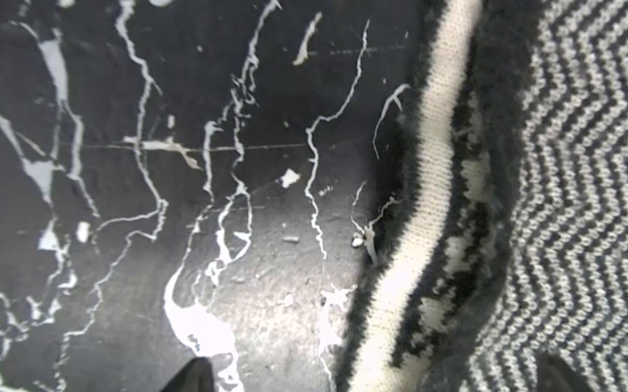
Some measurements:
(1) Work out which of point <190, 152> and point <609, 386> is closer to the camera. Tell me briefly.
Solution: It looks like point <190, 152> is nearer.
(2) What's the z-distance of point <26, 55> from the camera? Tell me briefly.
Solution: Somewhere near 13.7 cm.
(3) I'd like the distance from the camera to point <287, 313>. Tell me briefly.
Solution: About 16.3 cm from the camera.
